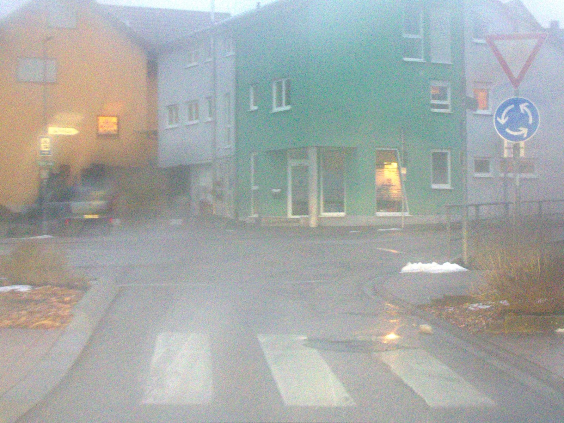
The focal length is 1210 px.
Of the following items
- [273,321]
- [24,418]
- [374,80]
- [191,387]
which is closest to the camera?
[24,418]

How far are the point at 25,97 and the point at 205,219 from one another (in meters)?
15.9

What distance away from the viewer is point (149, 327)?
42.3ft

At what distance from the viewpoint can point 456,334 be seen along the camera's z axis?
1287 centimetres

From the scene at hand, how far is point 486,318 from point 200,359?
4.43 meters

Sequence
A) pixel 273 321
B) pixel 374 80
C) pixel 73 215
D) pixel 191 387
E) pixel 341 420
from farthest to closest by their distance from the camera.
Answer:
pixel 374 80
pixel 73 215
pixel 273 321
pixel 191 387
pixel 341 420

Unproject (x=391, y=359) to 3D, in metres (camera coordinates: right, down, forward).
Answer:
(0.97, 1.30, 10.72)

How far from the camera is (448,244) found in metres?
15.7

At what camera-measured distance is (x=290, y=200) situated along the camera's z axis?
150 feet

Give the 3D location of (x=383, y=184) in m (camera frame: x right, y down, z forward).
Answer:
(3.70, -0.99, 44.13)

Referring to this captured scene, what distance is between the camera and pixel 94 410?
320 inches

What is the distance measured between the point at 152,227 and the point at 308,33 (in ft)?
30.4

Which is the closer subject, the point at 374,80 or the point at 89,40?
the point at 374,80

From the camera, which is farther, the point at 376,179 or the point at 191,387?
the point at 376,179

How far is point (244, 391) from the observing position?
9.16 metres

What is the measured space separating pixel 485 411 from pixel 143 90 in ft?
174

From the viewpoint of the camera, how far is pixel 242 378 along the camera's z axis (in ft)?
32.7

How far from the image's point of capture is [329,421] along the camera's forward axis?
26.4ft

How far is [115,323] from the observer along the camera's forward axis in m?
13.0

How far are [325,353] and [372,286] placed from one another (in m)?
7.91

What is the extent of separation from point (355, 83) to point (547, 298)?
30.8 meters

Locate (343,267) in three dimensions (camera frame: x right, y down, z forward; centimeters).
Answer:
(121, 109, 2367)

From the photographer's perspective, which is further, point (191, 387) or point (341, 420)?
point (191, 387)
